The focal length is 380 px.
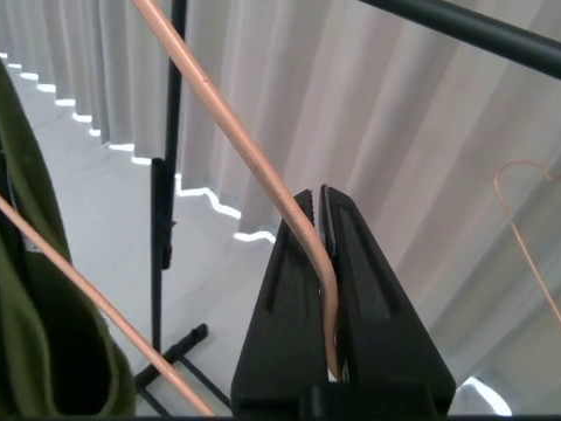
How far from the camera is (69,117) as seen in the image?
6.728 ft

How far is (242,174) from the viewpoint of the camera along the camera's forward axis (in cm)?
157.4

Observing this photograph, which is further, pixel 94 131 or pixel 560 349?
pixel 94 131

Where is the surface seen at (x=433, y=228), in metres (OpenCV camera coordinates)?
(0.474, 0.057, 1.168)

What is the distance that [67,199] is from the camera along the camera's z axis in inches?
62.84

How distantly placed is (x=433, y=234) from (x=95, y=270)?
1.172 m

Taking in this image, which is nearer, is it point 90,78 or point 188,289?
point 188,289

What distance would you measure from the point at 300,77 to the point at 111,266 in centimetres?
95.5

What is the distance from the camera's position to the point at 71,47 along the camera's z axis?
6.210 ft

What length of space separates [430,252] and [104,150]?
160.0cm

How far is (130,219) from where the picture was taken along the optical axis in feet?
5.239

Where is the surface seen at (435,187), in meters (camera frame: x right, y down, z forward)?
(0.457, -0.067, 1.111)

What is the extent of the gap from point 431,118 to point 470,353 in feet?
2.485

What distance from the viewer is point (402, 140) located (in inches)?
44.35

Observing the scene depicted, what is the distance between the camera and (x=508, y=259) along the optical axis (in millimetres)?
1037

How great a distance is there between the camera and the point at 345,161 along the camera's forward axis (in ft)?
4.180

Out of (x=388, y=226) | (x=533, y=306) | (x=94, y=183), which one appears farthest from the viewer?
(x=94, y=183)

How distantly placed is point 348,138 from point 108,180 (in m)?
1.137

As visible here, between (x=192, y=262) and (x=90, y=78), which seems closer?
(x=192, y=262)

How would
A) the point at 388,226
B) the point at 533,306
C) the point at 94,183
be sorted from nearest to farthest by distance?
the point at 533,306 → the point at 388,226 → the point at 94,183

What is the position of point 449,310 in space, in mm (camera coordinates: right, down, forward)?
(535, 317, 1187)

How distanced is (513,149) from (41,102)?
2.283m

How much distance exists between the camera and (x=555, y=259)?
3.183ft
